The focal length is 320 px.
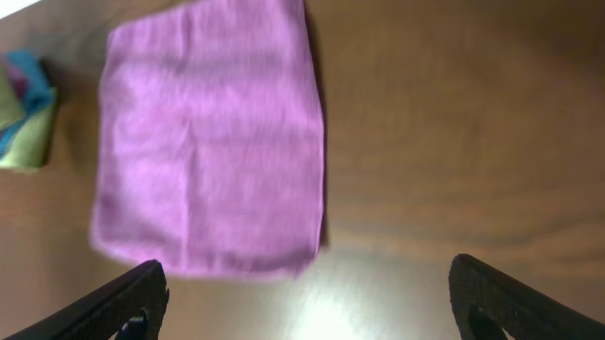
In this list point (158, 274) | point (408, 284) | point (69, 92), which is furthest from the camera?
point (69, 92)

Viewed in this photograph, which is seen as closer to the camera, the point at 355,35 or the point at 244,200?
the point at 355,35

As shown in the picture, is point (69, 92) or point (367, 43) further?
point (69, 92)

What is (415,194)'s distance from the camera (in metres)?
0.244

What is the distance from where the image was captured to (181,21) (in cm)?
35.1

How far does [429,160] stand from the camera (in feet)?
0.786

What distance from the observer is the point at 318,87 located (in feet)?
0.920

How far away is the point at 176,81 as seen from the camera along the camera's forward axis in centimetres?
35.2

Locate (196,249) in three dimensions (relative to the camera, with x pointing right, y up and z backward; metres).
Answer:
(-0.113, -0.085, -0.335)

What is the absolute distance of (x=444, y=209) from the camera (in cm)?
23.5

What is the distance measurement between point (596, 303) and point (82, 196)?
0.534 metres

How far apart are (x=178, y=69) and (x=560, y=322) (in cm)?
37.6

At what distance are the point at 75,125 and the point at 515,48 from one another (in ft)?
1.686

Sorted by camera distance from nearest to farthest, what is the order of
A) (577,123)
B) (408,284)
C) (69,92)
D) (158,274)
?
1. (158,274)
2. (577,123)
3. (408,284)
4. (69,92)

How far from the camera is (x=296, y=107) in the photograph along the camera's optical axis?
28.6cm

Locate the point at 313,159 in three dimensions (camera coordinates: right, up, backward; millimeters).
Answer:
(10, 9, -279)

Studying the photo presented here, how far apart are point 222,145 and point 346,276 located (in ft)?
0.574

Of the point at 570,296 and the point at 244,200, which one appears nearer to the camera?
the point at 570,296

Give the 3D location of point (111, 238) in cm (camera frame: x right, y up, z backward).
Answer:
(-23.7, -8.6, -38.9)

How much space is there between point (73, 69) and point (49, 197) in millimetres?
189

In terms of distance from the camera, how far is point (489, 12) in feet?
0.737

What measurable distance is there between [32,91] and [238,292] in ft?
1.303

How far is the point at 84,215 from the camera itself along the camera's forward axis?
16.49 inches
